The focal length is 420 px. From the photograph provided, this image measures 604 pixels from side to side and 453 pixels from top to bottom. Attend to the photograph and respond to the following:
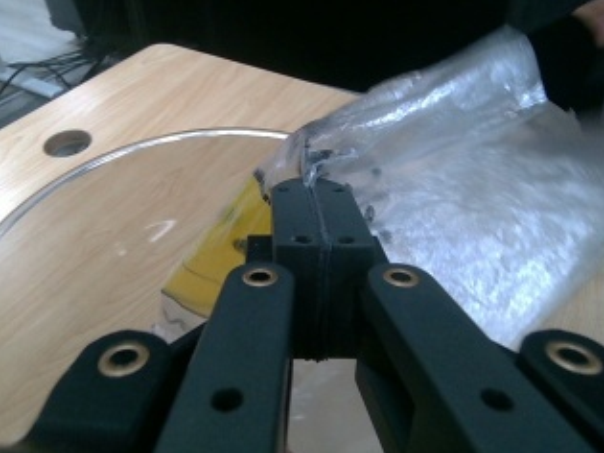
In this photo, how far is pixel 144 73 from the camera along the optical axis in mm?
541

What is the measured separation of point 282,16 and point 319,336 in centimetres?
119.1

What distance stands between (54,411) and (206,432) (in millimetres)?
19

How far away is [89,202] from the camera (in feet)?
0.574

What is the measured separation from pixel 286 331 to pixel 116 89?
539 millimetres

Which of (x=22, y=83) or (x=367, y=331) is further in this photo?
(x=22, y=83)

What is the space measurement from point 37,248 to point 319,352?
5.11 inches

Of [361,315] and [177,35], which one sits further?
[177,35]

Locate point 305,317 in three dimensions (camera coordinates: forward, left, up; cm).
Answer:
(8.8, -0.1, -1.9)

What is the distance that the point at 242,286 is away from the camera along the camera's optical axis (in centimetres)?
7.2

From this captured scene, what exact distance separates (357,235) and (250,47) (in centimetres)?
130.3

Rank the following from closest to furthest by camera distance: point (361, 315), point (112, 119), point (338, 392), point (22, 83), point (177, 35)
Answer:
1. point (361, 315)
2. point (338, 392)
3. point (112, 119)
4. point (177, 35)
5. point (22, 83)

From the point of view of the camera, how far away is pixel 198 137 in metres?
0.190

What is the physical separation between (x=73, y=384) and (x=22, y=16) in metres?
2.622

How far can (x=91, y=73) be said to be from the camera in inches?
64.24

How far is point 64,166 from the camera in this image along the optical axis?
405 millimetres

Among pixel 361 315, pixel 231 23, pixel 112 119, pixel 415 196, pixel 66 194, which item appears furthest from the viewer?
pixel 231 23

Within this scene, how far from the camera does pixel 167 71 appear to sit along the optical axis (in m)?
0.546

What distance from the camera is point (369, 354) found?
7.9cm

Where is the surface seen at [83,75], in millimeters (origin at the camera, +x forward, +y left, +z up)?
(1623, 880, 605)

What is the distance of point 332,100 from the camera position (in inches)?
20.25

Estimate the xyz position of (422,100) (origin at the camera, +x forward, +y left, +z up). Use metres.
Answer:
(0.141, -0.040, 0.042)
